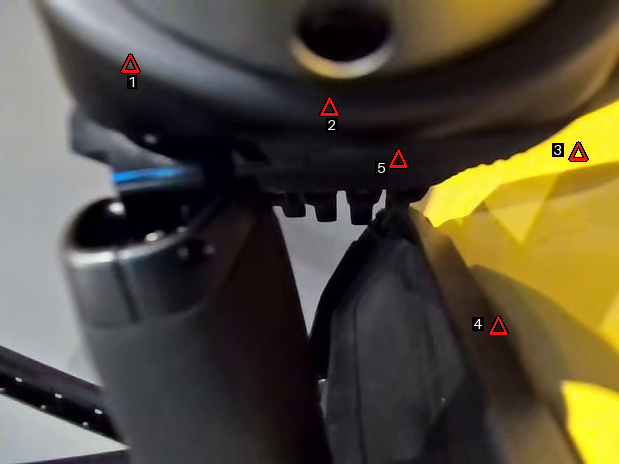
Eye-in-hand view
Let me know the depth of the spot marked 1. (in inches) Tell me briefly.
2.0 inches from the camera.
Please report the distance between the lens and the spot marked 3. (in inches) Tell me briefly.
Around 4.0 inches.
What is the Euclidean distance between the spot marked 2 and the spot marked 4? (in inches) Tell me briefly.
2.7 inches or so.
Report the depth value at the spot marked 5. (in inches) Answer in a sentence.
It's about 2.7 inches away.
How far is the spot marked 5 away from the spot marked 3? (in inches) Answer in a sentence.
My estimate is 3.2 inches.
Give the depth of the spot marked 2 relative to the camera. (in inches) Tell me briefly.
Maybe 2.2 inches.
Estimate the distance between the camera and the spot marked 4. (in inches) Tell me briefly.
Close to 2.9 inches.
